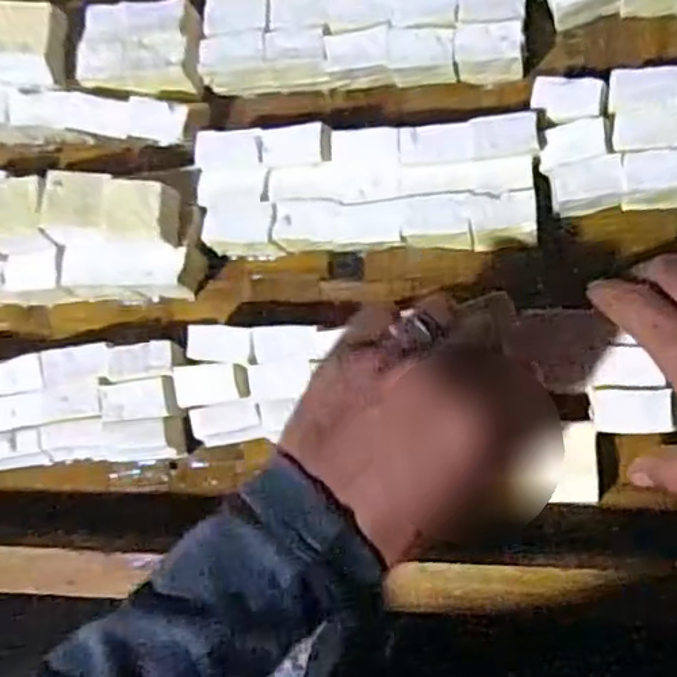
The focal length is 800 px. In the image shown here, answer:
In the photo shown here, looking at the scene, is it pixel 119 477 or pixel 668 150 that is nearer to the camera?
pixel 668 150

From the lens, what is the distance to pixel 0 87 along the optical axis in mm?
465

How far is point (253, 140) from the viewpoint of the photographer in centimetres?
42.3

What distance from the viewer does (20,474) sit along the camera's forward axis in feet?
1.548

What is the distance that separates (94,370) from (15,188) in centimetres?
10.2

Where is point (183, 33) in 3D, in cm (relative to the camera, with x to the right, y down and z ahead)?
(-8.0, -16.0, 44.8)

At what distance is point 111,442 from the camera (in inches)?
17.08

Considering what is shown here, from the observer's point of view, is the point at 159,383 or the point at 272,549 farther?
the point at 159,383

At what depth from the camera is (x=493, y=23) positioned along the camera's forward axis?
15.99 inches

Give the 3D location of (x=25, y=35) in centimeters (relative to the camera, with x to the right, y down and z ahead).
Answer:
(-16.0, -15.6, 44.8)

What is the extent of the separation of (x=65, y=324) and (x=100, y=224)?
0.260 ft

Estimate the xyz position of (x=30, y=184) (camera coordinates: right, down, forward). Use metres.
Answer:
(-0.157, -0.078, 0.440)

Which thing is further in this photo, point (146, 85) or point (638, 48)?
point (146, 85)

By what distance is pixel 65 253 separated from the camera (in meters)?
0.446

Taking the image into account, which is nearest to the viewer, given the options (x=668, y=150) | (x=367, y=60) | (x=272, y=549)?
(x=272, y=549)

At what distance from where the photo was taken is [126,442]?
0.433 m

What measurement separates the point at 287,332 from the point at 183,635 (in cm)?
17.8

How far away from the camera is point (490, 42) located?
40.7cm

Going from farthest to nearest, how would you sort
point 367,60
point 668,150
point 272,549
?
point 367,60 → point 668,150 → point 272,549

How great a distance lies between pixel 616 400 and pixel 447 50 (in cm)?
19.5

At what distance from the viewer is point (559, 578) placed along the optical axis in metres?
0.354

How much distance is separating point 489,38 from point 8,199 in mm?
261

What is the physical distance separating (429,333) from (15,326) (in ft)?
0.903
